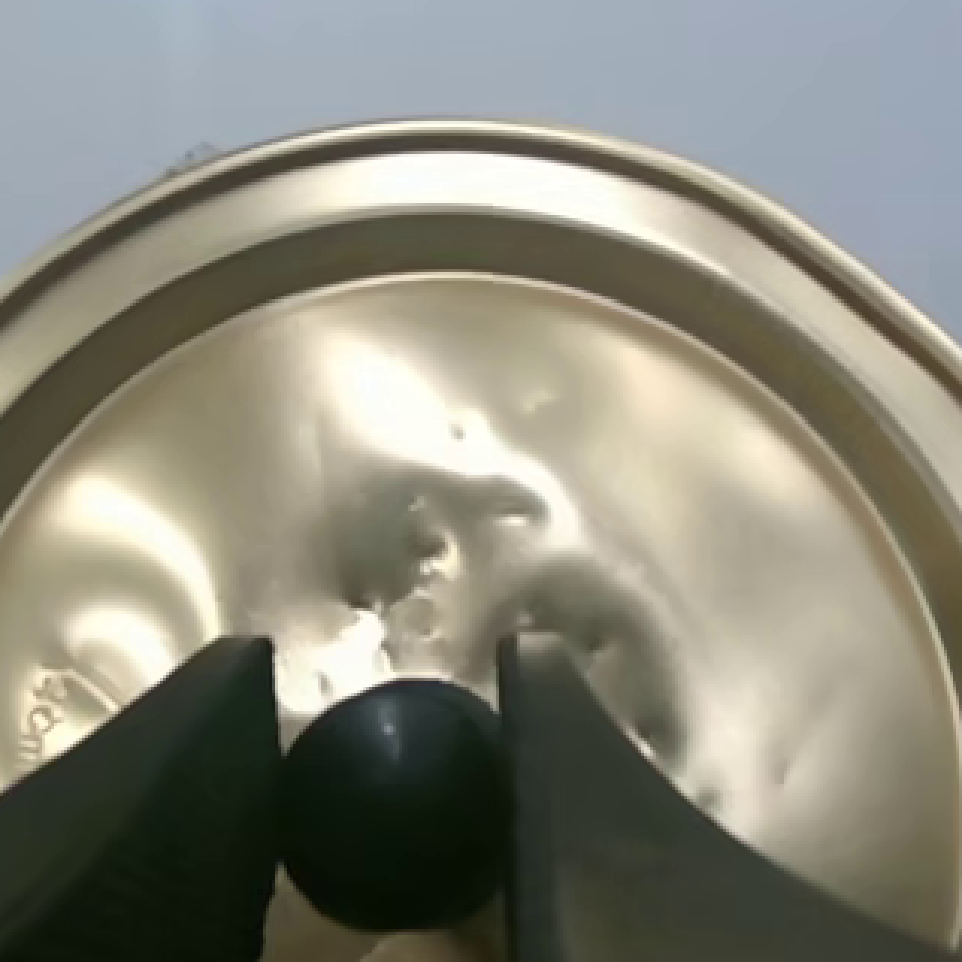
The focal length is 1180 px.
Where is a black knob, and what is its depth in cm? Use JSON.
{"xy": [394, 806], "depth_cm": 11.5}
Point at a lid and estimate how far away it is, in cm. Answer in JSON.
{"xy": [382, 397], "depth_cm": 14.4}
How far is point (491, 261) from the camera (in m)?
0.15
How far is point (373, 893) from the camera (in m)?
0.12
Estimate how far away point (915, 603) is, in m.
0.14
